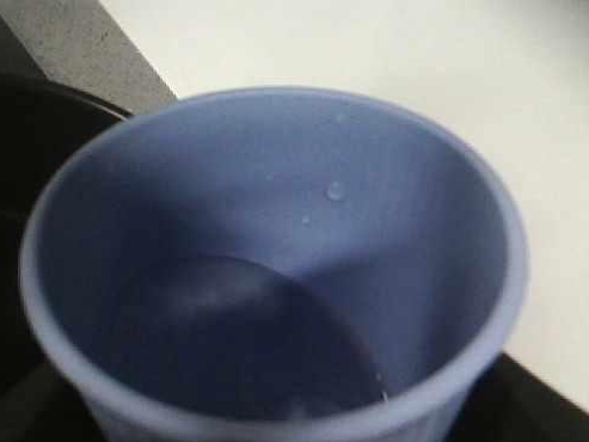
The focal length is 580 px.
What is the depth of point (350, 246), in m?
0.13
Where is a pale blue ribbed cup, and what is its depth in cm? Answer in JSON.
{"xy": [275, 290], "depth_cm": 14.5}
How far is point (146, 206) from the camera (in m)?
0.12
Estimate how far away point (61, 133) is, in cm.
25.2
